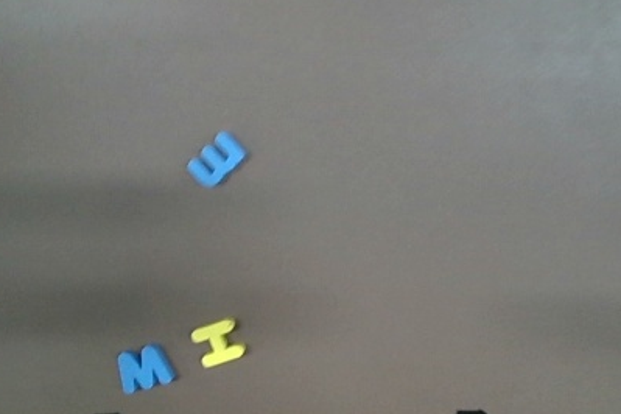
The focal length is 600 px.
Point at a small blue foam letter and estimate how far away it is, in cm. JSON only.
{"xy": [145, 369], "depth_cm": 44.1}
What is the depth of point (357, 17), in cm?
40.4
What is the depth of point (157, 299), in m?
0.443
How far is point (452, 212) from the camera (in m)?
0.419
